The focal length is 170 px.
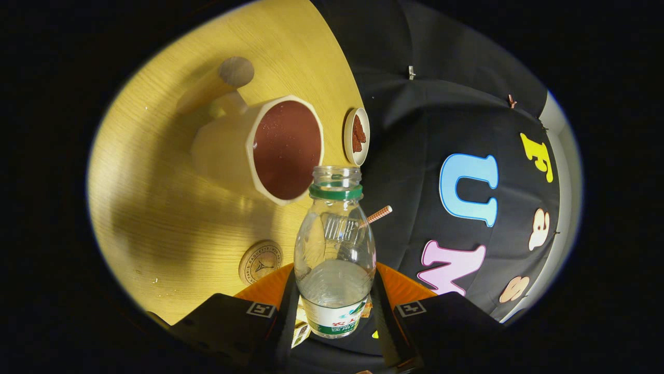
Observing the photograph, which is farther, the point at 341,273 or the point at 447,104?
the point at 447,104

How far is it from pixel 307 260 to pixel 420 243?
0.57 metres

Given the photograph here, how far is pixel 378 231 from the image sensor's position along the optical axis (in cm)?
60.5

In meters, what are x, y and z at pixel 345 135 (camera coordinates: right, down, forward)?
(0.025, -0.183, 0.443)

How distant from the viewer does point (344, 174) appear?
0.309 feet

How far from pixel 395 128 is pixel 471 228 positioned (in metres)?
0.61

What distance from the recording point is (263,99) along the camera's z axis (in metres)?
0.18

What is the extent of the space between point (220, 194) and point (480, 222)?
0.78 meters

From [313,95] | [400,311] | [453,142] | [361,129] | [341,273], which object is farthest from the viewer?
[453,142]

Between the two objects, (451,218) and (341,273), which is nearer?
(341,273)

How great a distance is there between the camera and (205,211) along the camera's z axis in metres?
0.14

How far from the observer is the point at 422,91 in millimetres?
681

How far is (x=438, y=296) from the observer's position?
0.07m

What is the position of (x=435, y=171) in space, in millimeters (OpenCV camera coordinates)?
(397, -105, 595)

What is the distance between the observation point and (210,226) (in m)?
0.14

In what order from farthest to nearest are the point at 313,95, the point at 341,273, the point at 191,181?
the point at 313,95, the point at 191,181, the point at 341,273

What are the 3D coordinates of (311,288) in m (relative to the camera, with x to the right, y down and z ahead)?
(-0.017, 0.072, 0.097)

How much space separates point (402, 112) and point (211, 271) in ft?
3.17

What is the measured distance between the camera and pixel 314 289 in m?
0.10

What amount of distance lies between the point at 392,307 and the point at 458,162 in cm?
72.5

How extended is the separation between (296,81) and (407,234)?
2.021ft

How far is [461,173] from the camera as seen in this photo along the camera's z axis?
55.2 centimetres
